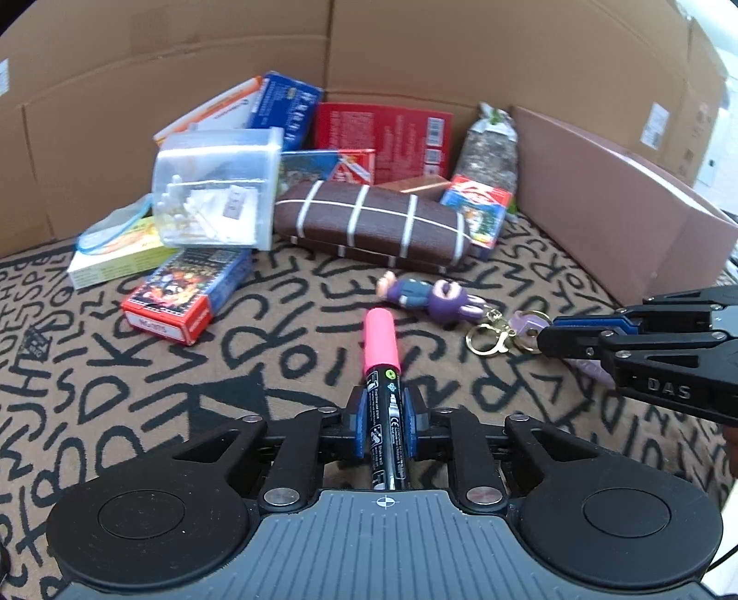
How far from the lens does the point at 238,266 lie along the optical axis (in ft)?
0.75

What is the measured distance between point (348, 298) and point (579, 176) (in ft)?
0.85

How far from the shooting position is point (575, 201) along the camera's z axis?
0.979 feet

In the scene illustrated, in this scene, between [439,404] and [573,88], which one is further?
[573,88]

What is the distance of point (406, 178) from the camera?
33.4cm

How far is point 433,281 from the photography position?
0.842ft

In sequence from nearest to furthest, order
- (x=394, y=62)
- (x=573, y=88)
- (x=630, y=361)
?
(x=630, y=361), (x=394, y=62), (x=573, y=88)

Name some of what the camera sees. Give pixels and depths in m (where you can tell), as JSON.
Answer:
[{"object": "pink cap", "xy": [382, 341], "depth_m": 0.172}, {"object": "seed bag", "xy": [488, 156], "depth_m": 0.335}, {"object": "brown glasses case", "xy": [373, 226]}, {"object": "tipped clear tub", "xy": [216, 184]}, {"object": "red box", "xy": [387, 138], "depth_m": 0.304}]

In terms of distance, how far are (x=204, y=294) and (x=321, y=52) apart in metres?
0.26

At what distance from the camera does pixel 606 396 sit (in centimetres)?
18.5

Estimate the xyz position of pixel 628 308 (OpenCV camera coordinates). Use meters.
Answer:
(0.146, -0.003, 0.168)

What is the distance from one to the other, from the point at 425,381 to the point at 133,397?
16.8cm

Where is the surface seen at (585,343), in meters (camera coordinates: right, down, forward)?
(0.107, 0.016, 0.161)

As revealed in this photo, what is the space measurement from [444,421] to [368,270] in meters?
0.17

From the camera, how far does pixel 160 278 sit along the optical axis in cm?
20.3

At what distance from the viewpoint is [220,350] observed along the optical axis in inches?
7.45

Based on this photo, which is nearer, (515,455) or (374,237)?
(515,455)

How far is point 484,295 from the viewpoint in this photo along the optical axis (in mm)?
251
